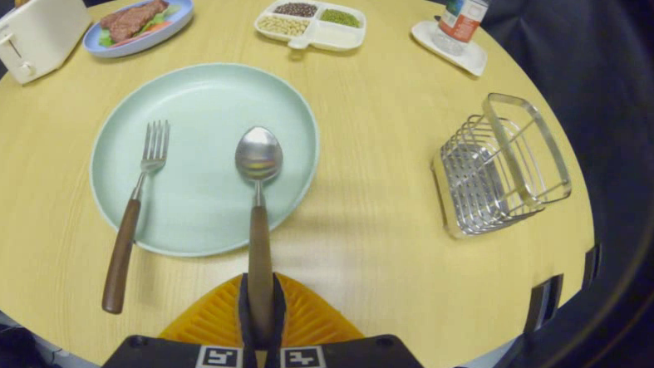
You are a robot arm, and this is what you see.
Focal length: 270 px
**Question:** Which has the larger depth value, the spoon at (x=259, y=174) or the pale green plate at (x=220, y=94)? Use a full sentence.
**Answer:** Ranking the spoon at (x=259, y=174) and the pale green plate at (x=220, y=94) by depth, the farther comes out as the pale green plate.

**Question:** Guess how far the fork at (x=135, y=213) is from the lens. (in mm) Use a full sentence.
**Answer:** Relative to the camera, the fork at (x=135, y=213) sits at a depth of 158 millimeters.

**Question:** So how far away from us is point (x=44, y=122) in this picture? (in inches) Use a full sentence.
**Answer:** The camera sees point (x=44, y=122) at a depth of 8 inches.

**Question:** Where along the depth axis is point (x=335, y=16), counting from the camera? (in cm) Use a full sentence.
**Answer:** Seen from the camera, point (x=335, y=16) lies at a depth of 37 centimeters.

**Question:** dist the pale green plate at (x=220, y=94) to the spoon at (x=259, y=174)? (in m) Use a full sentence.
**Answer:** The straight-line distance between the pale green plate at (x=220, y=94) and the spoon at (x=259, y=174) is 0.13 meters.

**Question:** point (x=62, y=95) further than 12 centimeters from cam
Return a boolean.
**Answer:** True

